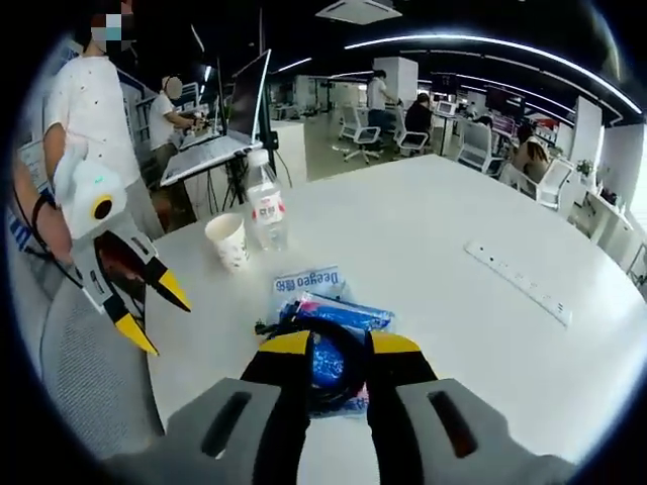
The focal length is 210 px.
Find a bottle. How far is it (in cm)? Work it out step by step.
Pixel: (264, 187)
Endpoints: (250, 204), (281, 197)
Size in pixels = √((281 - 250)² + (204 - 197)²) = 32 px
Physical size ≈ 4.9 cm
Distance from the camera = focal length × physical size / size in pixels = 210 × 4.9 / 32 = 32.2 cm
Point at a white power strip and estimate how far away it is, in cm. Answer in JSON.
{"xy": [501, 268], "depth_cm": 31.0}
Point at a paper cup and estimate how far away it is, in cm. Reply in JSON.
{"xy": [235, 258], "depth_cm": 30.4}
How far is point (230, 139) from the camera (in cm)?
55.6
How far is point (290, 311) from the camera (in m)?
0.220
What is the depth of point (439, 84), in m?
2.476
